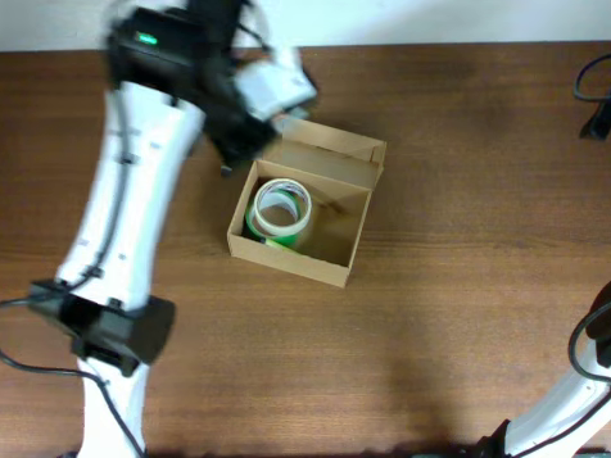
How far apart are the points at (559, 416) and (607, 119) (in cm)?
35.2
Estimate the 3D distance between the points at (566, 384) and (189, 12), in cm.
52.9
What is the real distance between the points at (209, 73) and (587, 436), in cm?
52.8
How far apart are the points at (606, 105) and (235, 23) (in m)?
0.46
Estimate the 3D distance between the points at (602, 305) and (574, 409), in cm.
11.8
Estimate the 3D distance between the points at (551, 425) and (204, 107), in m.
0.49
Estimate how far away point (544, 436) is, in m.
0.63
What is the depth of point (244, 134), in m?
0.62
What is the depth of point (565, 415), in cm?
60.6
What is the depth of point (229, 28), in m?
0.55
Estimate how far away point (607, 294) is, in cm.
55.9
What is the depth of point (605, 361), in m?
0.55
